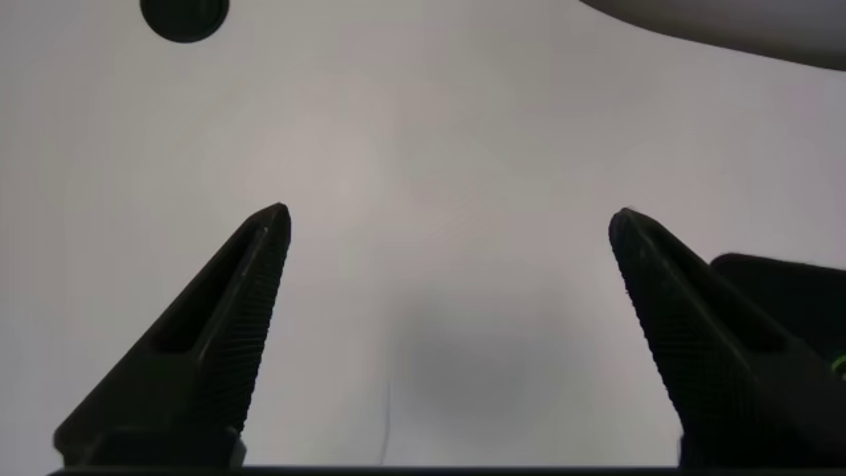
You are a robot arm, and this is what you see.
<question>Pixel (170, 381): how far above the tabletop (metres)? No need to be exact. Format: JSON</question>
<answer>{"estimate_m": 0.22}</answer>
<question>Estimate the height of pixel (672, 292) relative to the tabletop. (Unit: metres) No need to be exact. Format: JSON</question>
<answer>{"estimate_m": 0.21}</answer>
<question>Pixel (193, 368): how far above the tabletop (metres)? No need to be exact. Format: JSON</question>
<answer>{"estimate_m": 0.22}</answer>
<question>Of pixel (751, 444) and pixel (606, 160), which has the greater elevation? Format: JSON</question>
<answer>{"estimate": "pixel (751, 444)"}</answer>
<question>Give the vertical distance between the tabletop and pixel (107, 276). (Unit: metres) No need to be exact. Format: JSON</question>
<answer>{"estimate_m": 0.00}</answer>
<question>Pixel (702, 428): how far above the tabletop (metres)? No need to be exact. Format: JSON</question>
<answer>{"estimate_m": 0.21}</answer>
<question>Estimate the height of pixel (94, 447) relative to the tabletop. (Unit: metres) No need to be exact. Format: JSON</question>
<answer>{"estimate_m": 0.23}</answer>
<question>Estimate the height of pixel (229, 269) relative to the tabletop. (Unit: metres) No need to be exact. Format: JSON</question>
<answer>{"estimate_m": 0.20}</answer>
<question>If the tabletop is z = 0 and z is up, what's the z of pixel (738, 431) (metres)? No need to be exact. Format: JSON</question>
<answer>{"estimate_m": 0.22}</answer>
